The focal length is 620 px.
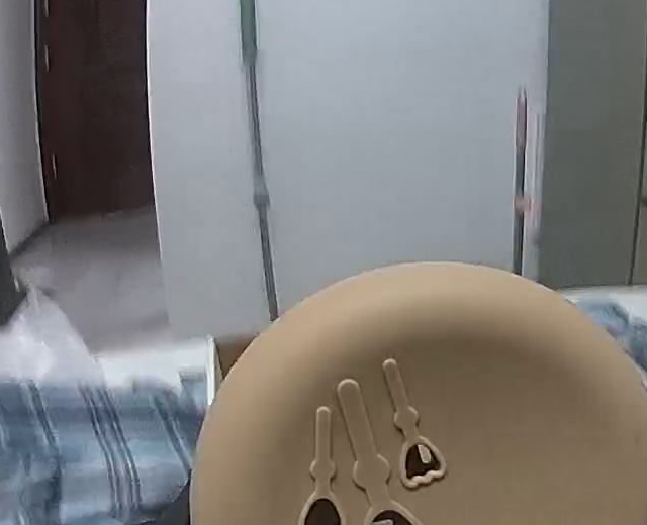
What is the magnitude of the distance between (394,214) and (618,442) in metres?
1.428

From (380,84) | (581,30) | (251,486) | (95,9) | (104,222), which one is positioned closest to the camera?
(251,486)

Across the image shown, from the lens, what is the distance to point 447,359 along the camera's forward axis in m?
0.087

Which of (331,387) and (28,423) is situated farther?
(28,423)

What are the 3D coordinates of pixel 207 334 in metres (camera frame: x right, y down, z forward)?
(-0.294, 0.177, 1.538)

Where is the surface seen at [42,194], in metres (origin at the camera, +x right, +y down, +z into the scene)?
(-1.922, -0.470, 3.904)

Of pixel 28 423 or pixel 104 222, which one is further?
pixel 104 222

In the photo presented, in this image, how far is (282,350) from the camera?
0.088 meters

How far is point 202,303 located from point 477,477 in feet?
4.818

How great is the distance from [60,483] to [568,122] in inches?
52.06

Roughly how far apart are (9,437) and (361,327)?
10.87 inches

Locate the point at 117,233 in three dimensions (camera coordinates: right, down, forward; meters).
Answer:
(-1.277, -0.184, 3.691)

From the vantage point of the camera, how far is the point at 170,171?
4.628 ft

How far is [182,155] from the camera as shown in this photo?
1403mm

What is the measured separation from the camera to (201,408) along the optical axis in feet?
1.269

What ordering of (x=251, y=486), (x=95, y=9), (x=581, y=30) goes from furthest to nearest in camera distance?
1. (x=95, y=9)
2. (x=581, y=30)
3. (x=251, y=486)

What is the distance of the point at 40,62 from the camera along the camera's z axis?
365.5cm

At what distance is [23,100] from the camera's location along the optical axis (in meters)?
3.530

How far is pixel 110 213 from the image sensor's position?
4009 millimetres

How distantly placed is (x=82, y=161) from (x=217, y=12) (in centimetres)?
290.1

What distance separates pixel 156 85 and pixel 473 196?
2.665ft

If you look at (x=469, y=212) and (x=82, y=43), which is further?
(x=82, y=43)

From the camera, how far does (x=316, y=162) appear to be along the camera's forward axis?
144.1 centimetres
